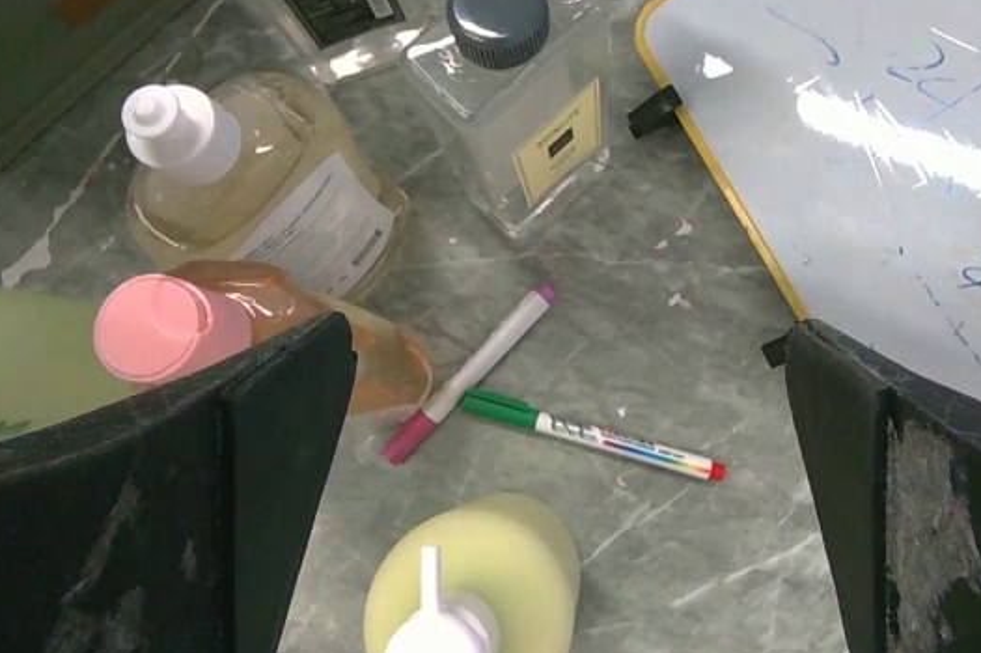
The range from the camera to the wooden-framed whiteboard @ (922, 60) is 34.5 centimeters.
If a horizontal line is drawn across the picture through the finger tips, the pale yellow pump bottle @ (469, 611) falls below it.
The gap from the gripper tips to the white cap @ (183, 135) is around 16.4 centimeters.
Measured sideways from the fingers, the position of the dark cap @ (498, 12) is 3.1 centimeters left.
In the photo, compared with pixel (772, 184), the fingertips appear lower.
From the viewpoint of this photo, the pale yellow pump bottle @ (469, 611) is 22.9 centimeters away.
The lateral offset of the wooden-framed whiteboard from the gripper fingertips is 15.6 centimeters right.
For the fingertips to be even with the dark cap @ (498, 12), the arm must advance 13.9 centimeters.
